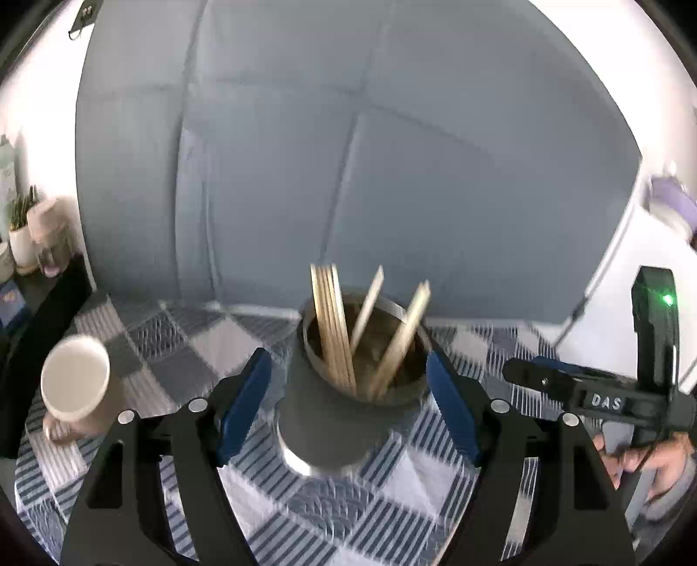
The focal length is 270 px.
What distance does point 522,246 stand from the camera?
0.41 metres

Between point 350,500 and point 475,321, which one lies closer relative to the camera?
point 350,500

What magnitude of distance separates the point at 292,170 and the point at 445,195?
0.20 meters

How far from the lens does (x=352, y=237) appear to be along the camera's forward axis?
34.5cm

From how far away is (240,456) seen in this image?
0.22 metres

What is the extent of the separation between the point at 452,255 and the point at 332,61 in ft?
1.05

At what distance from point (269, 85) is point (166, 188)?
6.76 inches

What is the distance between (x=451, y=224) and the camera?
1.171 ft

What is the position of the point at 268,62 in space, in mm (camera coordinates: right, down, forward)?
(-83, -231, 198)

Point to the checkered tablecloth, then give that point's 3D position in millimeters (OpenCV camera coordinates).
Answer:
(183, 361), at (-209, 99, 283)

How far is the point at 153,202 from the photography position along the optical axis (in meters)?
0.26

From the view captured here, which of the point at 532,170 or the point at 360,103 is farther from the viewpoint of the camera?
the point at 532,170

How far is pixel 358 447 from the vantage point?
19.1 centimetres

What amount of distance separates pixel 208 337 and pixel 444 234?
14.33 inches

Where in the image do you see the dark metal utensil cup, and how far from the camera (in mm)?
(343, 418), 157 mm

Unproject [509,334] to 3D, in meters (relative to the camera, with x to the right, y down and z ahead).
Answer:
(0.369, 0.116, 0.529)

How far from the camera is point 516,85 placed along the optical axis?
0.24m

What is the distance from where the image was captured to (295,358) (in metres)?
0.16

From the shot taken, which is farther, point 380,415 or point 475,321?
point 475,321
